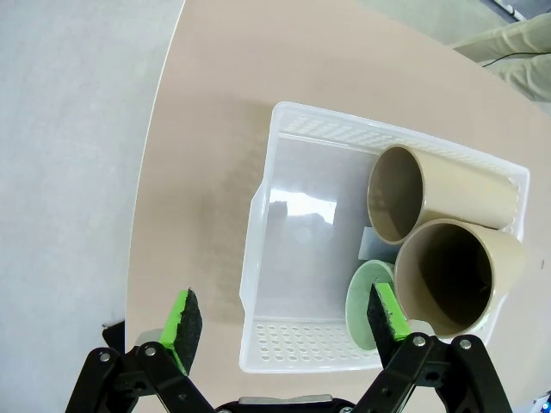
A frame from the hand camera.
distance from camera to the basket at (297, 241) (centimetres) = 30
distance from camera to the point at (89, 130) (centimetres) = 100
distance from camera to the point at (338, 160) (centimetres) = 29
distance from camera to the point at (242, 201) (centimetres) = 29
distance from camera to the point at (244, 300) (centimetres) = 30
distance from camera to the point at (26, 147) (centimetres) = 95
